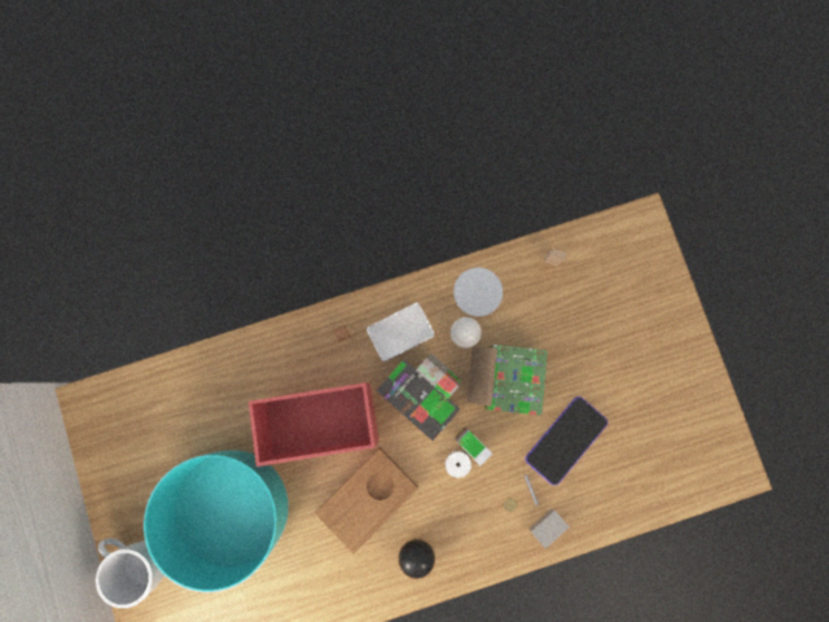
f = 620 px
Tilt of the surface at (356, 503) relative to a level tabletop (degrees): 0
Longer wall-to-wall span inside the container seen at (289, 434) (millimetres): 191
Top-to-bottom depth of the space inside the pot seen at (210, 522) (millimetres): 116
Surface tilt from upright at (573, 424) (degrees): 90
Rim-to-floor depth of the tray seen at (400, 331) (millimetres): 14
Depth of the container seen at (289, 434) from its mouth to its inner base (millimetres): 108
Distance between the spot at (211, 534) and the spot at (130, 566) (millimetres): 156
